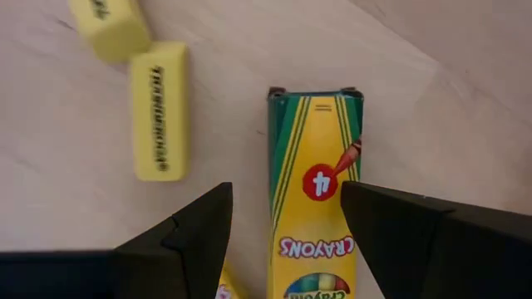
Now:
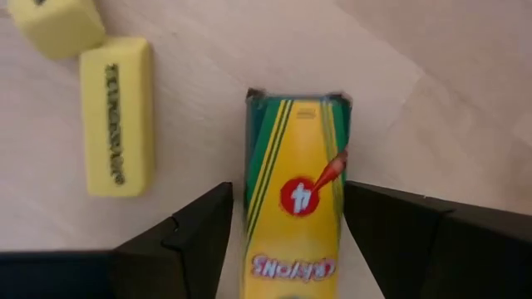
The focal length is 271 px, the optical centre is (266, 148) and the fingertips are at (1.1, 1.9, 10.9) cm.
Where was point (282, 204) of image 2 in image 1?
[305, 189]
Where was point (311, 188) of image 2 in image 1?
[330, 174]
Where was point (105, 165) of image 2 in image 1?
[150, 154]
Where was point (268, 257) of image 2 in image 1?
[293, 239]
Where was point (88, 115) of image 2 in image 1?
[137, 111]
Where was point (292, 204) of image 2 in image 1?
[313, 189]
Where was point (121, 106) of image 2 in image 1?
[165, 104]
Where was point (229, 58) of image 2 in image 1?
[254, 59]
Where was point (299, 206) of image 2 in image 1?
[320, 190]
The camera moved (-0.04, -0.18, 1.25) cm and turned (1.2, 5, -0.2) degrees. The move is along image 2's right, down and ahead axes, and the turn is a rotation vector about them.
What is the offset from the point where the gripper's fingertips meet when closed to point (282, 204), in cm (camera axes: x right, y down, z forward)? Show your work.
Match in image 1: (305, 189)
Lens distortion: small
Corrected for the turn = (305, 189) rotated by (-1.2, -5, 0.2) degrees = (281, 195)
Parallax in y = 195 - 204 = -9 px, too small to triangulate
Depth by eye ≈ 9.2 cm
Right of the camera = (x - centre x) * depth / focal length = (282 - 266) * 9.2 / 271 = 0.5 cm
Down from the camera = (y - centre y) * depth / focal length = (204 - 148) * 9.2 / 271 = 1.9 cm
From the fingertips = (right, down, depth) - fingertips = (0.5, 1.9, 9.2) - (1.1, 1.9, 10.9) = (-0.6, 0.0, -1.7) cm
Between the fingers? yes
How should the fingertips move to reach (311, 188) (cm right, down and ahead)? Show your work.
Match in image 1: (330, 174)
Lens distortion: small
Corrected for the turn = (330, 174) rotated by (-1.2, -5, 0.2) degrees = (305, 179)
Parallax in y = 179 - 188 = -9 px, too small to triangulate
Depth by eye ≈ 9.2 cm
Right of the camera = (x - centre x) * depth / focal length = (311 - 266) * 9.2 / 271 = 1.5 cm
Down from the camera = (y - centre y) * depth / focal length = (188 - 148) * 9.2 / 271 = 1.4 cm
From the fingertips = (right, down, depth) - fingertips = (1.5, 1.4, 9.2) - (1.1, 1.9, 10.9) = (0.4, -0.5, -1.7) cm
Between the fingers? maybe
